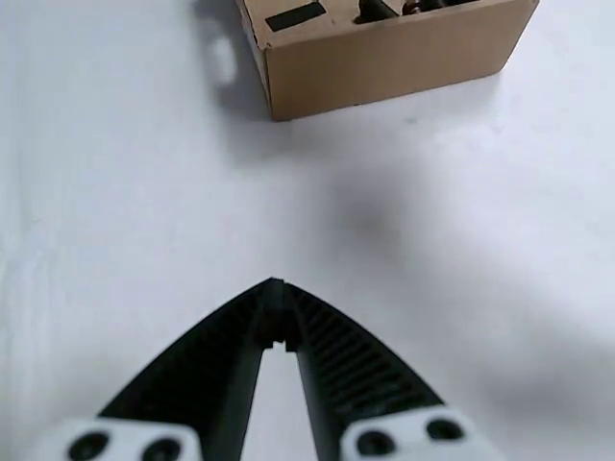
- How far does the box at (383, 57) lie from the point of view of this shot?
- 28.4 centimetres
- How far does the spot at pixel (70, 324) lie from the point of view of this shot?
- 23.8 centimetres
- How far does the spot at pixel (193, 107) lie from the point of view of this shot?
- 31.6 centimetres
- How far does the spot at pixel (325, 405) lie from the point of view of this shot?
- 8.6 centimetres
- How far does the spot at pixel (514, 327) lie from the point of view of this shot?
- 24.0 centimetres
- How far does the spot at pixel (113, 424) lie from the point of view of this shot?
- 7.5 centimetres
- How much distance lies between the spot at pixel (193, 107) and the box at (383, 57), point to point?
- 13.8 centimetres
